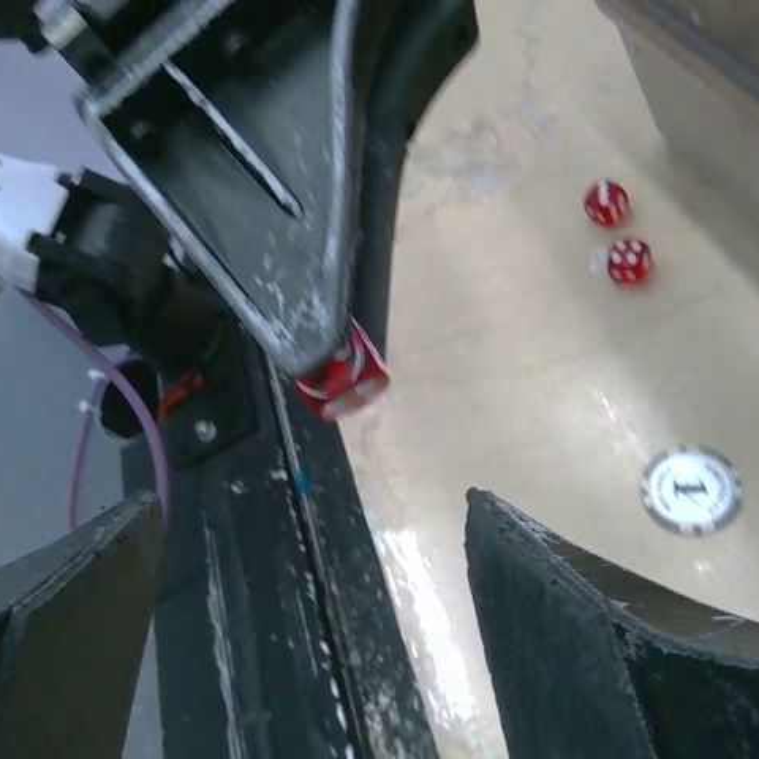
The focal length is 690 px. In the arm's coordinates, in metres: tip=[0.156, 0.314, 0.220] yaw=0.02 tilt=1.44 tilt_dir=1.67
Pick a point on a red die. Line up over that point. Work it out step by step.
Red die: pixel (350, 380)
Where the gripper would land: (564, 684)
Gap right in the image ≈ 0.018 m, after correcting for the viewing angle (in raw pixels, the point is left of the landing spot)
Gap up in the image ≈ 0.020 m
Image right, in the arm's axes = (cos(yaw), sin(yaw)) = (cos(0.02), sin(0.02)) = (1.000, 0.020)
Image up, in the arm's axes = (-sin(yaw), cos(yaw)) = (-0.020, 1.000)
Move = gap right * image right + gap up * image up = 0.018 * (1.000, 0.020) + 0.020 * (-0.020, 1.000) = (0.018, 0.020) m
Target = tip + move = (0.156, 0.314) + (0.018, 0.020) = (0.174, 0.334) m
Distance to move = sqrt(0.018^2 + 0.020^2) = 0.027 m
Lined up before the move (within 0.02 m)? 0.027 >= 0.02, so no
